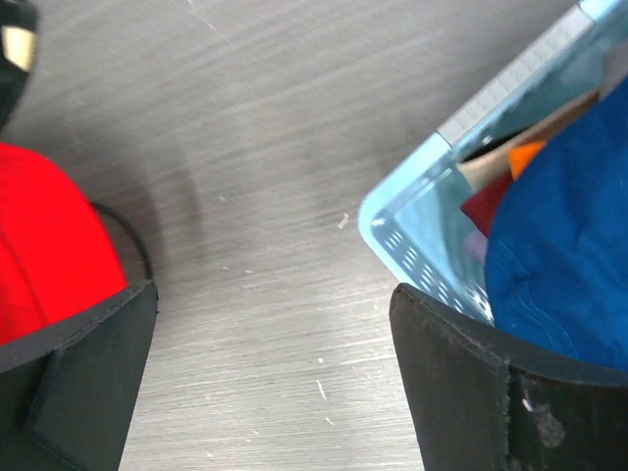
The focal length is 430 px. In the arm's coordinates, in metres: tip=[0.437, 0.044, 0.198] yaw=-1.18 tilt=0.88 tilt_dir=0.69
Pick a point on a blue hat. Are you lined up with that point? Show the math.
Blue hat: at (594, 259)
Where the gripper would land if lowered straight down: (354, 253)
Gap right in the image ≈ 0.119 m
Gap up in the image ≈ 0.007 m
Image right, in the arm's axes = (cos(yaw), sin(yaw)) = (cos(-1.18), sin(-1.18)) = (0.381, -0.925)
Image up, in the arm's axes = (-sin(yaw), cos(yaw)) = (0.925, 0.381)
Move = gap right * image right + gap up * image up = 0.119 * (0.381, -0.925) + 0.007 * (0.925, 0.381) = (0.052, -0.107) m
New position = tip + move = (0.437, 0.044) + (0.052, -0.107) = (0.489, -0.063) m
Distance to move = sqrt(0.052^2 + (-0.107)^2) = 0.119 m
Lined up (within 0.02 m)? 0.119 >= 0.02, so no
